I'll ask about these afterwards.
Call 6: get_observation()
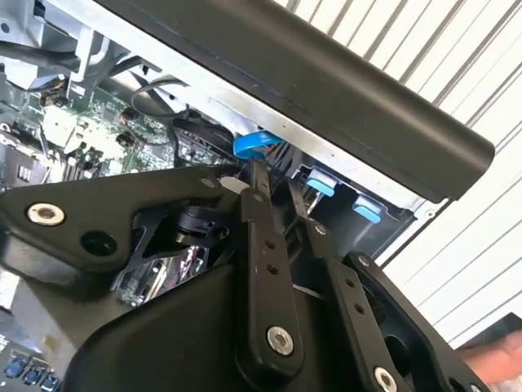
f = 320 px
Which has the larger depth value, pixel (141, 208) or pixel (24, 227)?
My answer is pixel (141, 208).
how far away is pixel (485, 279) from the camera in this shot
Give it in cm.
I'd estimate 38.1 centimetres.
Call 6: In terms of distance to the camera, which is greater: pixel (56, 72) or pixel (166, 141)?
Pixel (166, 141) lies farther out.
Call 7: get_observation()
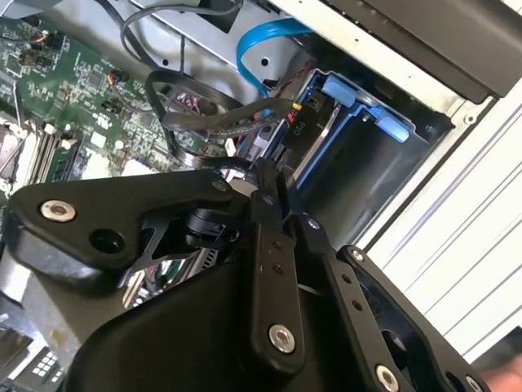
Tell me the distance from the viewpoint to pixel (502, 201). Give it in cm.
It's roughly 31.9 centimetres from the lens.
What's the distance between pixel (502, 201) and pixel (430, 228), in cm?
Estimated: 7.2 centimetres.
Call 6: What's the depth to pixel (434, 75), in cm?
Roughly 28.7 centimetres from the viewpoint.
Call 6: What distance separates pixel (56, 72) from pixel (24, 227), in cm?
It's about 24.2 centimetres.
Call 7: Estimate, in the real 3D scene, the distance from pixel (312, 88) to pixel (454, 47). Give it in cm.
6.3 centimetres
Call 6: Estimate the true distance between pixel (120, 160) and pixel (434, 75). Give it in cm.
It's about 32.3 centimetres.
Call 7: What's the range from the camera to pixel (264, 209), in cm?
Roughly 11.4 centimetres.
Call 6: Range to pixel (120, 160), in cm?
Approximately 35.2 centimetres.
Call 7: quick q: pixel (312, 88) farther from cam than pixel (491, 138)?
no
